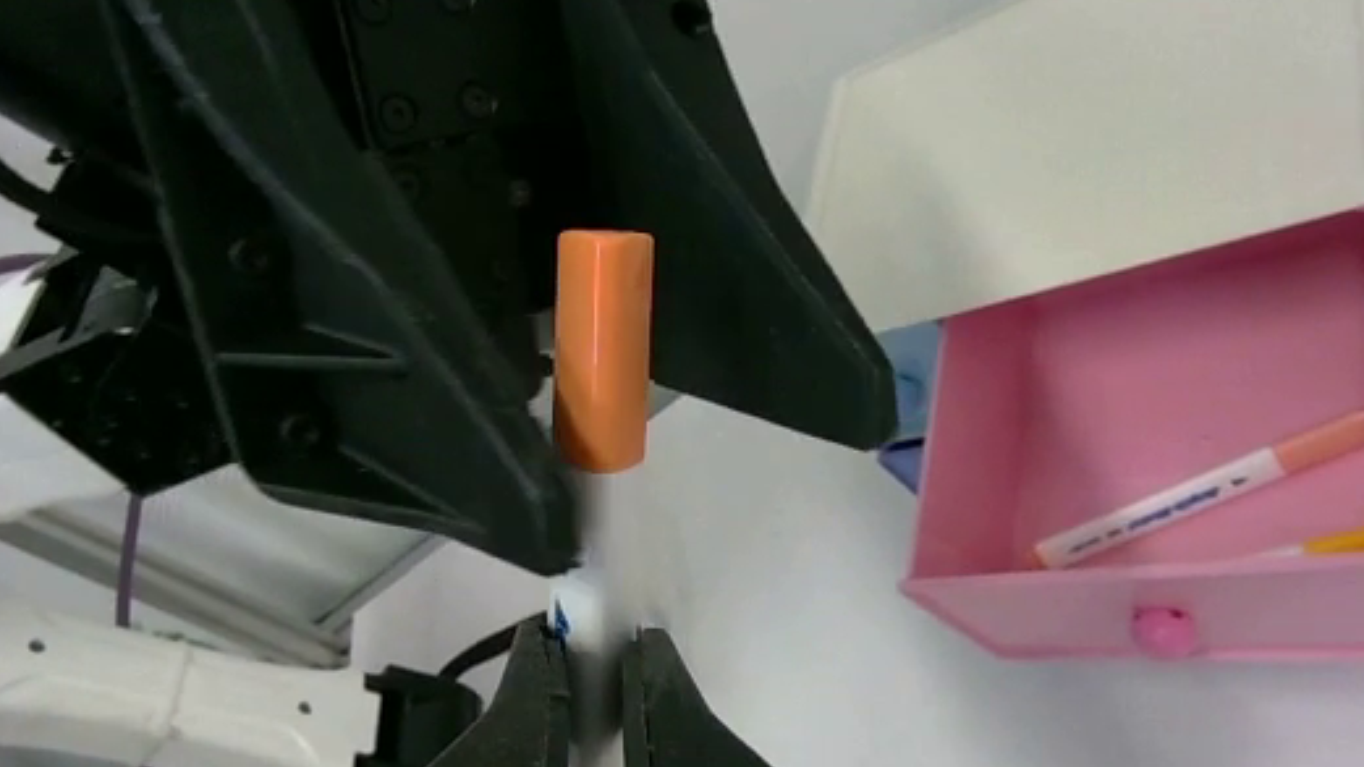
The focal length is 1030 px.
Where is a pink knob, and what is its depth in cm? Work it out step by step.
Location: (1163, 629)
Edge pixels: (1132, 633), (1197, 633)
Size in pixels = 1197 - 1132 = 65 px
Real size ≈ 1.9 cm
Depth = focal length × real size / size in pixels = 1030 × 1.9 / 65 = 30.1 cm
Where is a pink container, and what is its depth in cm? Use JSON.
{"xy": [1087, 393], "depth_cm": 42.0}
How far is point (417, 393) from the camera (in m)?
0.135
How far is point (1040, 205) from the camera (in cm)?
38.6
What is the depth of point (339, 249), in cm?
13.5
